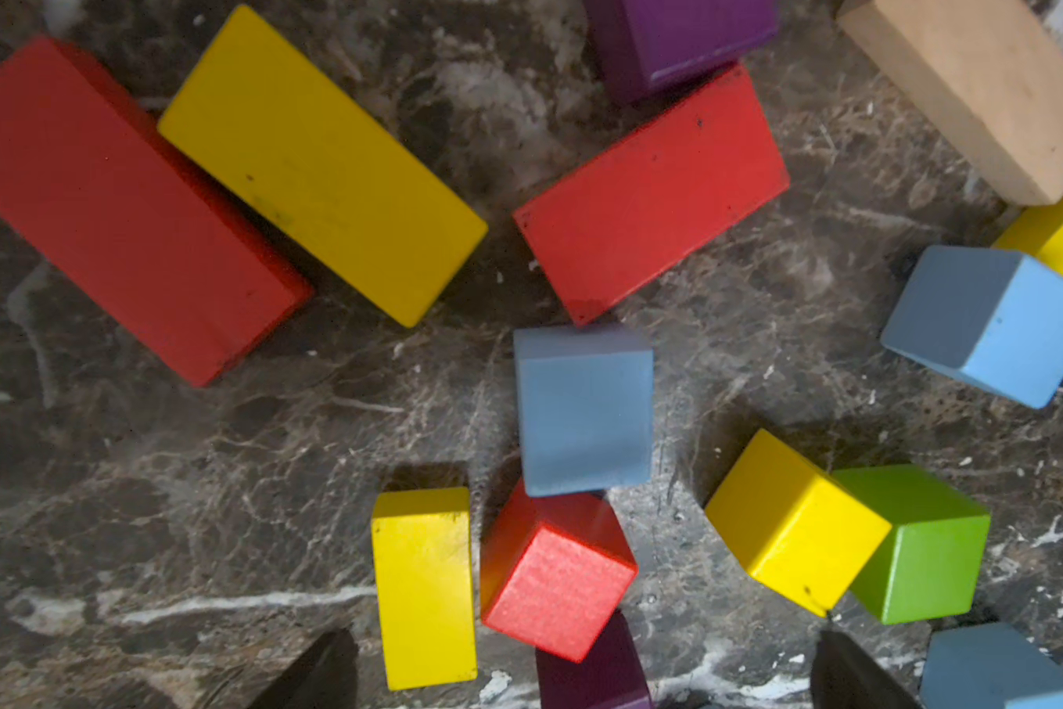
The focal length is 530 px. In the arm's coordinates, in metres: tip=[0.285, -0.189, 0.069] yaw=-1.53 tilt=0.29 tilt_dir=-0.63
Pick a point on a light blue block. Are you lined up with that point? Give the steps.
Light blue block: at (992, 320)
Where the gripper would land: (562, 560)
Error right in the image ≈ 0.106 m
Error up in the image ≈ 0.051 m
Image right, in the arm's axes = (cos(yaw), sin(yaw)) = (cos(-1.53), sin(-1.53)) = (0.041, -0.999)
Image up, in the arm's axes = (-sin(yaw), cos(yaw)) = (0.999, 0.041)
Move = error right × image right + error up × image up = 0.106 × (0.041, -0.999) + 0.051 × (0.999, 0.041) = (0.055, -0.104) m
New position = tip + move = (0.285, -0.189) + (0.055, -0.104) = (0.340, -0.293) m
Length of the move = √(0.055² + (-0.104)²) = 0.118 m
Lined up (within 0.02 m)? 0.118 ≥ 0.02, so no
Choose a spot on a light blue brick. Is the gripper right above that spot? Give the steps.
Light blue brick: at (581, 369)
Where the gripper would land: (562, 560)
Error right in the image ≈ 0.006 m
Error up in the image ≈ 0.044 m
Image right, in the arm's axes = (cos(yaw), sin(yaw)) = (cos(-1.53), sin(-1.53)) = (0.041, -0.999)
Image up, in the arm's axes = (-sin(yaw), cos(yaw)) = (0.999, 0.041)
Move = error right × image right + error up × image up = 0.006 × (0.041, -0.999) + 0.044 × (0.999, 0.041) = (0.044, -0.004) m
New position = tip + move = (0.285, -0.189) + (0.044, -0.004) = (0.329, -0.193) m
Length of the move = √(0.044² + (-0.004)²) = 0.044 m
Lined up (within 0.02 m)? 0.044 ≥ 0.02, so no
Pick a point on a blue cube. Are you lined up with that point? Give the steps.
Blue cube: at (1003, 699)
Where the gripper would land: (562, 560)
Error right in the image ≈ 0.141 m
Error up in the image ≈ -0.066 m
Image right, in the arm's axes = (cos(yaw), sin(yaw)) = (cos(-1.53), sin(-1.53)) = (0.041, -0.999)
Image up, in the arm's axes = (-sin(yaw), cos(yaw)) = (0.999, 0.041)
Move = error right × image right + error up × image up = 0.141 × (0.041, -0.999) + (-0.066) × (0.999, 0.041) = (-0.060, -0.144) m
New position = tip + move = (0.285, -0.189) + (-0.060, -0.144) = (0.225, -0.333) m
Length of the move = √((-0.060)² + (-0.144)²) = 0.156 m
Lined up (within 0.02 m)? 0.156 ≥ 0.02, so no
